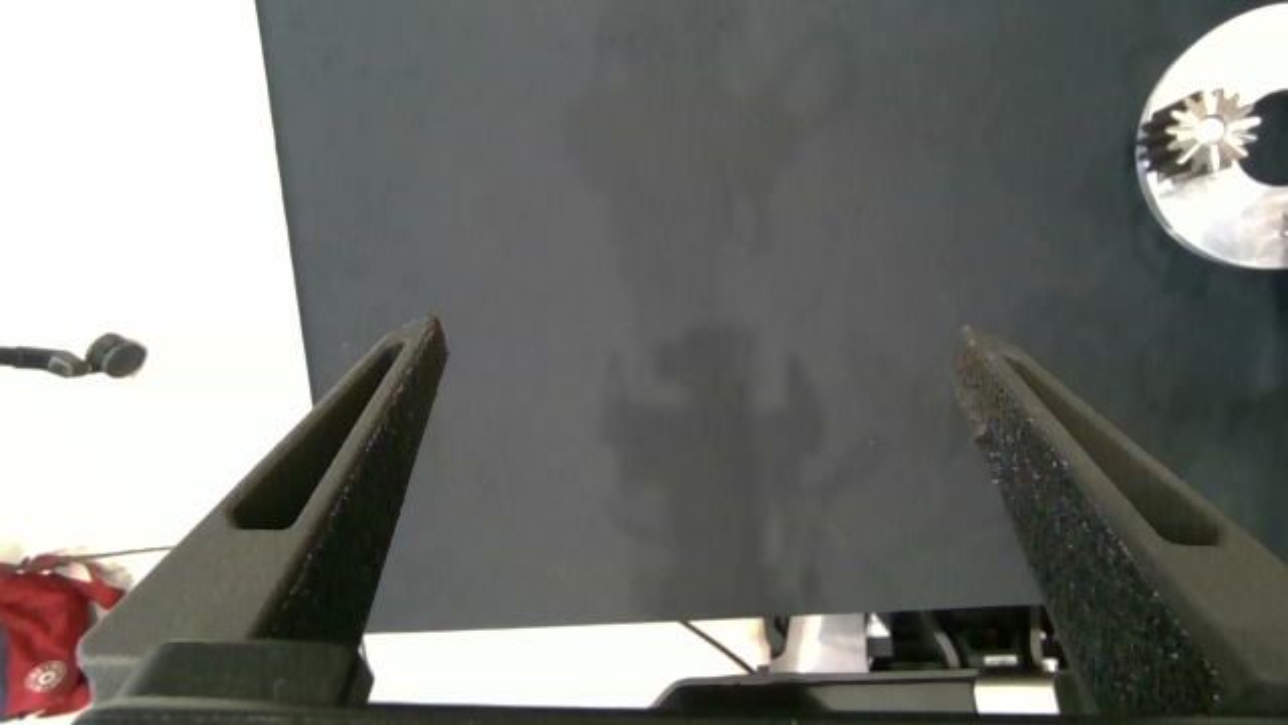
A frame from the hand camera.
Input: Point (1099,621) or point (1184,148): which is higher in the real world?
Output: point (1099,621)
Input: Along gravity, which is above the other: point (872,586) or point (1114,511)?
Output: point (1114,511)
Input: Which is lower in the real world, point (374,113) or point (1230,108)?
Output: point (374,113)
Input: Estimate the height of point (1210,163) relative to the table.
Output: about 2.3 cm
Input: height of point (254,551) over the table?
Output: about 34.3 cm
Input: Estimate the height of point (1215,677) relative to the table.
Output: about 34.2 cm
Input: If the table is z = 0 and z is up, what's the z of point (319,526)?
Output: about 33.8 cm
